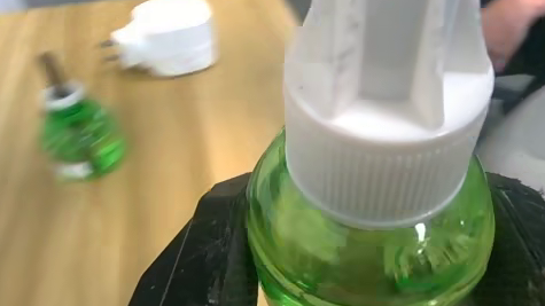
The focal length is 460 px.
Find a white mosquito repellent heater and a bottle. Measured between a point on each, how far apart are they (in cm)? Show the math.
White mosquito repellent heater: pixel (165, 33), depth ≈ 33.3 cm
Bottle: pixel (368, 258), depth ≈ 6.1 cm
Difference across the image ≈ 15.4 cm
Depth difference = 33.3 − 6.1 = 27.2 cm
Distance = √(difference across the image² + depth difference²) = √(15.4² + 27.2²) = 31.3 cm
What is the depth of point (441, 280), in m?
0.064
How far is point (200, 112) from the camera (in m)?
0.323
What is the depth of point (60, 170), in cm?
27.8
